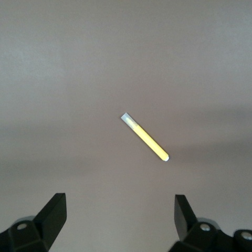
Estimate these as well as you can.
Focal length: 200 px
fingertips—the yellow pen located at (x=144, y=138) distance?
Answer: 25.8 cm
